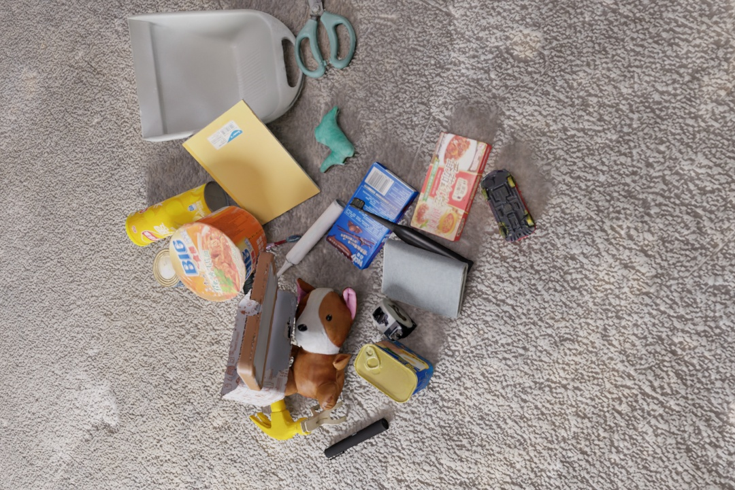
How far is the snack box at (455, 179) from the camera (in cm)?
94.7
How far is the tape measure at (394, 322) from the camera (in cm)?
98.1
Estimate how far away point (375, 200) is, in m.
1.004
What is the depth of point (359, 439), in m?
1.036
